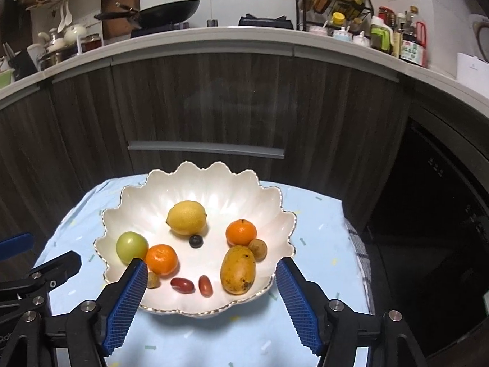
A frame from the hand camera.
<question>Tell me which of the light blue cloth and the lemon at pixel (187, 216) is more distant from the lens.</question>
<answer>The lemon.</answer>
<question>How wide does the hand have to open to take the lemon at pixel (187, 216)? In inches, please.</question>
<answer>About 2.4 inches.</answer>
<question>Find the real distance, not the image one, between the light blue cloth at pixel (241, 363) and the lemon at pixel (187, 216). In inches, please.</question>
<answer>About 8.5 inches.</answer>
